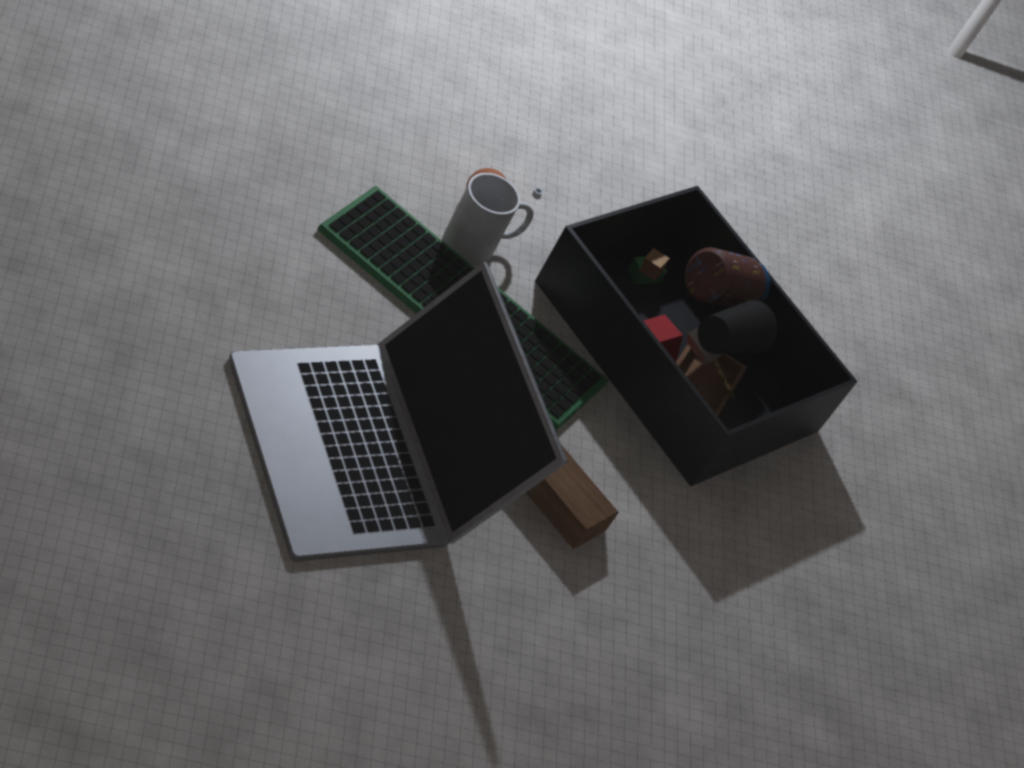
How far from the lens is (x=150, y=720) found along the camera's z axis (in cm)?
225.8

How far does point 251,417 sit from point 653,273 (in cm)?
68.5

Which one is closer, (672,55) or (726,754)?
(726,754)

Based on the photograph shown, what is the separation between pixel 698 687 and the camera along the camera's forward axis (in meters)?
2.558

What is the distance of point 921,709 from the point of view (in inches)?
105.01

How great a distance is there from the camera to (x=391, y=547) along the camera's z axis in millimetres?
2507

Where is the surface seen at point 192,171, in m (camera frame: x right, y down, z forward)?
(-0.438, -0.291, 2.791)

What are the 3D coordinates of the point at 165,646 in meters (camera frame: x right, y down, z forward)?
(-0.395, 0.299, 2.322)

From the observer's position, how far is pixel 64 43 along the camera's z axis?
285.4 centimetres

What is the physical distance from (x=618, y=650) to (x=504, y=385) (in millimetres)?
361

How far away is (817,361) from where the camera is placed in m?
2.871

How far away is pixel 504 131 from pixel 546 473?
30.40 inches

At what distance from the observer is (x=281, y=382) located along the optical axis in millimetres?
2604

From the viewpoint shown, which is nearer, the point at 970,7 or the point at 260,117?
the point at 260,117

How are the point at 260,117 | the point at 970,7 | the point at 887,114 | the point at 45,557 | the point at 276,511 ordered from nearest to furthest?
the point at 45,557, the point at 276,511, the point at 260,117, the point at 887,114, the point at 970,7

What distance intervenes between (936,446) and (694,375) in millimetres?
391

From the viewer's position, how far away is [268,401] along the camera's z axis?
8.456ft
